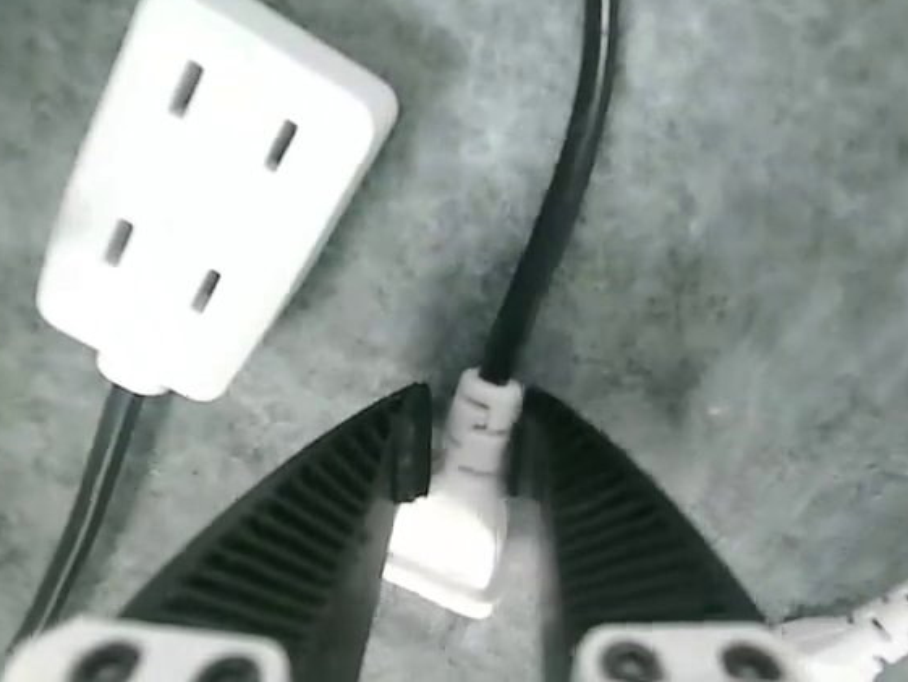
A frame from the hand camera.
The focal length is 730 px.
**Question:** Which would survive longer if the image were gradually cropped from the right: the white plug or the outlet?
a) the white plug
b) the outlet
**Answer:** b

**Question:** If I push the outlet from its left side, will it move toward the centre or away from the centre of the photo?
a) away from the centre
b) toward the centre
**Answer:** b

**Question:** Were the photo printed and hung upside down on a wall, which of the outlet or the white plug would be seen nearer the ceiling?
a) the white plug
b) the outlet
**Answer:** a

